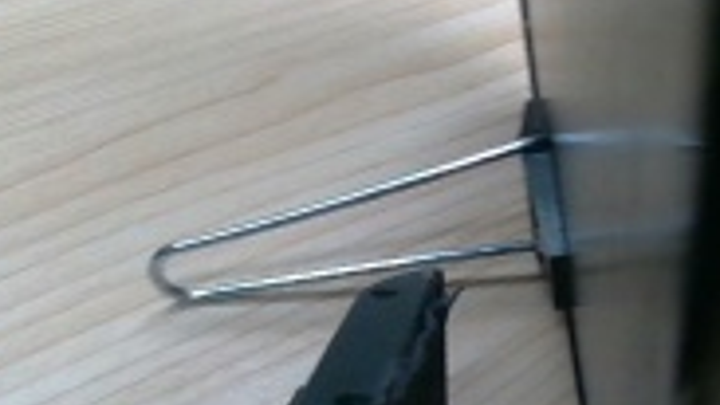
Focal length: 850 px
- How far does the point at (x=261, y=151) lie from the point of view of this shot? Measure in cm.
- Roughly 19.8 cm.
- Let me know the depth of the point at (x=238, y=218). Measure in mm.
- Roughly 181 mm.
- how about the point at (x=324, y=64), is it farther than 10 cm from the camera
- Yes.
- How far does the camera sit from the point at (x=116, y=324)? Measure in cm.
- Roughly 16.0 cm.
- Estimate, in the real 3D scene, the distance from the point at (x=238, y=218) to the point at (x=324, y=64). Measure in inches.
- Roughly 2.4 in.
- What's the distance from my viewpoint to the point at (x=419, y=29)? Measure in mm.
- Roughly 237 mm.
